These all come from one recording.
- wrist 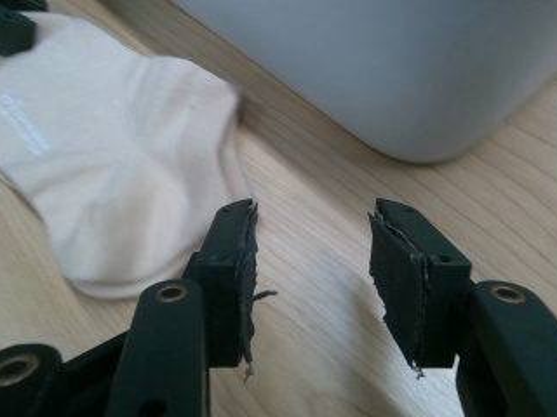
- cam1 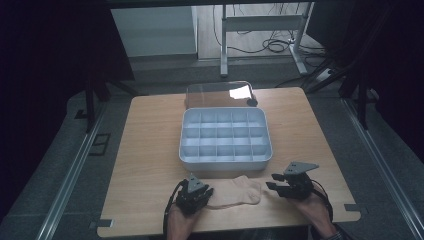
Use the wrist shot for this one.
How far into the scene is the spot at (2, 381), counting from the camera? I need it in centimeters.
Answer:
5.2
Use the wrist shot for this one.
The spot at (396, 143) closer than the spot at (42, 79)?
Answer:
yes
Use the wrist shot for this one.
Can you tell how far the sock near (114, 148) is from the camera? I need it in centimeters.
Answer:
15.5
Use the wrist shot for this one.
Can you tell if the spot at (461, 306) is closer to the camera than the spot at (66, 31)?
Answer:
yes
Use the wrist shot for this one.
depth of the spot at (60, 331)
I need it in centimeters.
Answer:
12.8
